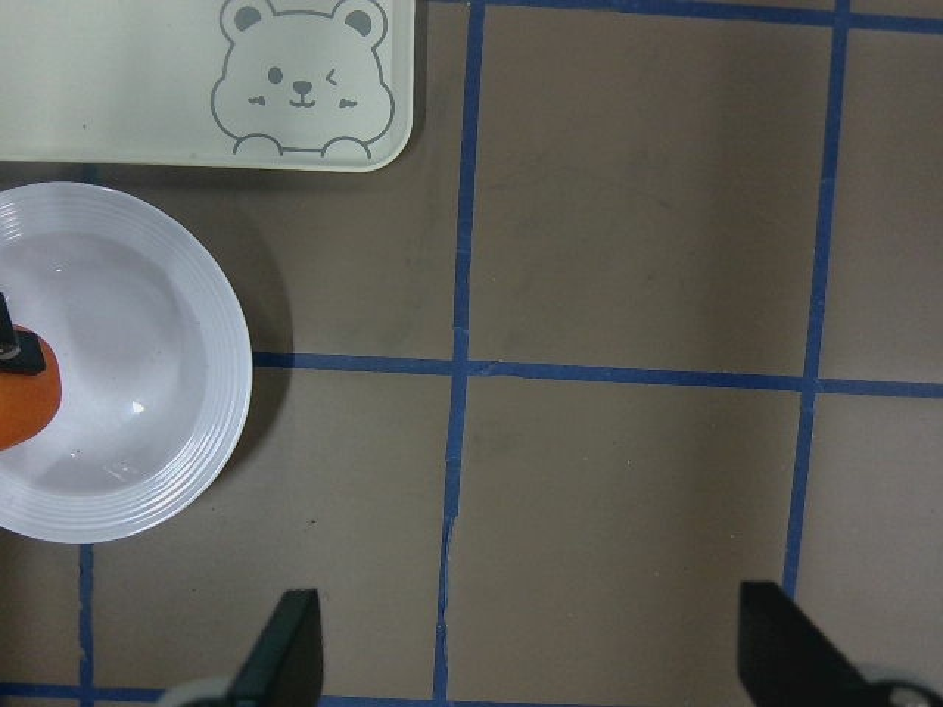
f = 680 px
Ignoring sideways offset, the orange is ahead of the fingertips along the approach axis by 18.9cm.
Along the gripper's pointing direction, the white round plate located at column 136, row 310 lies ahead of the fingertips by 29.0cm.
The off-center distance of the white round plate from the gripper centerline is 23.3cm left.
